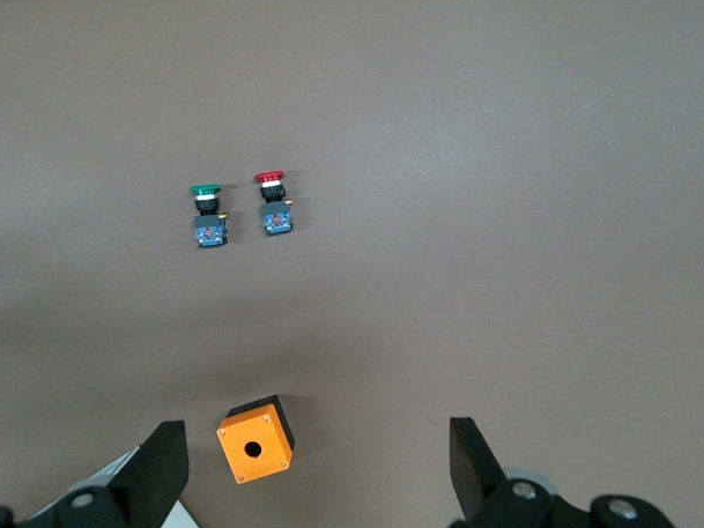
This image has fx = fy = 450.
1. I need the actual distance from the spot at (315, 404) to the spot at (93, 500), not the on-screen one. Roughly is fine. Reply in plain English.
approx 54 centimetres
2. the depth at the spot at (571, 522)? Roughly is fine. Reply in plain English.
I'd say 10 centimetres.
3. Give me the direct distance from the spot at (571, 522) to the spot at (623, 87). Roughly is fine. Reply in plain English.
About 63 centimetres.
4. what is distance of the spot at (623, 87) to the camera
Roughly is fine. Reply in plain English.
It's about 57 centimetres away.
5. What's the camera depth reading for the spot at (126, 346)? Roughly is fine. Reply in plain English.
The spot at (126, 346) sits about 61 centimetres away.
6. In this picture, how far from the camera is the spot at (315, 404)? Roughly is fine. Reply in plain English.
I'd estimate 62 centimetres.
7. Depth estimate for the spot at (93, 500), please. Roughly is fine. Reply in plain English.
It's 10 centimetres away.
8. How far into the scene is the spot at (232, 66), counting from the camera? Roughly is fine. Reply in plain English.
57 centimetres, roughly.
